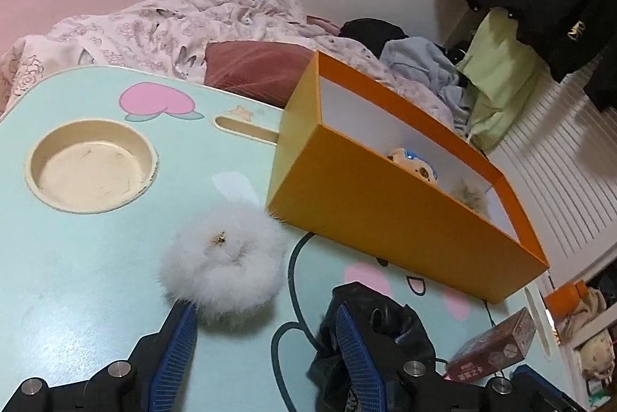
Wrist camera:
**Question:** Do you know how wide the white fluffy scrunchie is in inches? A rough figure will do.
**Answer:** 2in.

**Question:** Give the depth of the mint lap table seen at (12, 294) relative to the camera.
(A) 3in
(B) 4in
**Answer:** (B)

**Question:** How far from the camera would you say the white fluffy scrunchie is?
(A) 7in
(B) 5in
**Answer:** (B)

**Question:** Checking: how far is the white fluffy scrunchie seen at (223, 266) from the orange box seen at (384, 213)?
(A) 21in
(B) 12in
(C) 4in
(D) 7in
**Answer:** (C)

